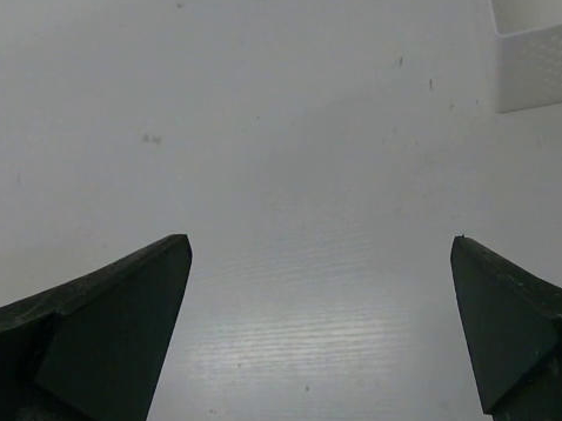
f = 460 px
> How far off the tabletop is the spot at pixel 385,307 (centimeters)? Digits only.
0.0
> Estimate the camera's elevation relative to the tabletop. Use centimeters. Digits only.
35.3
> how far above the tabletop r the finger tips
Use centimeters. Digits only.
21.4
